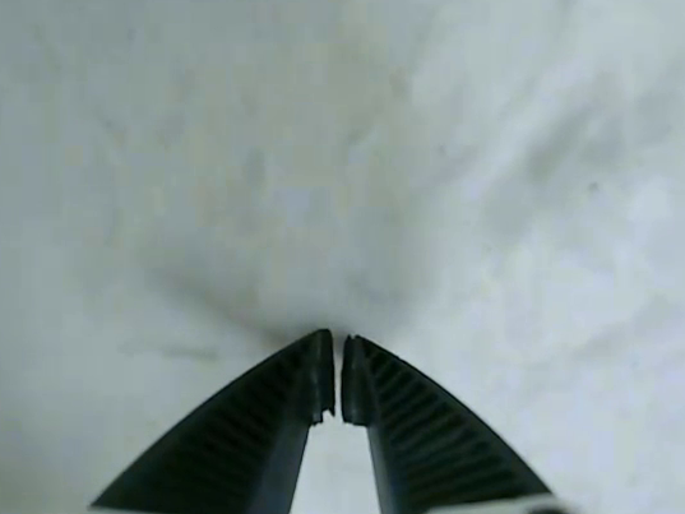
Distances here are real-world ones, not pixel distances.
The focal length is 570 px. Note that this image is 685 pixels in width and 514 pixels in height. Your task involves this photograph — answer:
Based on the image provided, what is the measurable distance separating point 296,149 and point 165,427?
0.228ft

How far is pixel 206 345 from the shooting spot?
122mm

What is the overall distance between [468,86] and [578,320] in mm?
53

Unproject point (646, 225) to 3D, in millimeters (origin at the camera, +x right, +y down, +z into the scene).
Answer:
(59, -6, 110)

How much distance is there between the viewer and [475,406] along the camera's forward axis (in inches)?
4.93

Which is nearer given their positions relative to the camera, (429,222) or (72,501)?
(429,222)

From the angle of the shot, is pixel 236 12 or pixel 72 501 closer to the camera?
pixel 236 12

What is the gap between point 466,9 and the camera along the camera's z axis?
99 millimetres

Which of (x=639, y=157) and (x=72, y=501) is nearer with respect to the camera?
(x=639, y=157)

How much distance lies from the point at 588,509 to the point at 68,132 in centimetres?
13.9

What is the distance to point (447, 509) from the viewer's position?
0.079 metres

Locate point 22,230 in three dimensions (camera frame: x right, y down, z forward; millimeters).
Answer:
(-62, -5, 115)

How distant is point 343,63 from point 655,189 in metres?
0.063

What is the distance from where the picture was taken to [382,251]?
11.4cm

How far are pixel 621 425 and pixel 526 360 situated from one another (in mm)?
28

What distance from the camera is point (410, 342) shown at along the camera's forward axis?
120mm

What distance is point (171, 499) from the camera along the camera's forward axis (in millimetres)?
82

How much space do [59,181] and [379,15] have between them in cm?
6.7

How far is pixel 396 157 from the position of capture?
10.7 centimetres

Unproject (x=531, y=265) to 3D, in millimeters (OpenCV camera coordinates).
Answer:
(38, 2, 114)

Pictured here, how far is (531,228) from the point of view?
0.111m
